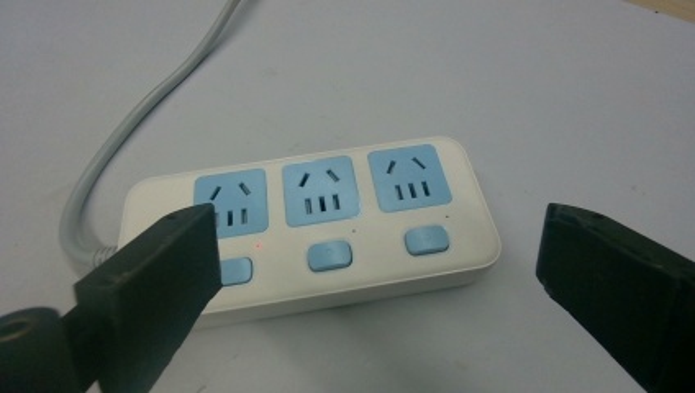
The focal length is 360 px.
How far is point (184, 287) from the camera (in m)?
0.08
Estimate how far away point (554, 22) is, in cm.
26.6
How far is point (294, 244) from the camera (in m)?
0.15
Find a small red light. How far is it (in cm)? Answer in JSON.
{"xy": [258, 244], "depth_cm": 15.4}
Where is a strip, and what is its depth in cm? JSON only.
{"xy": [328, 238], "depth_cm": 15.5}
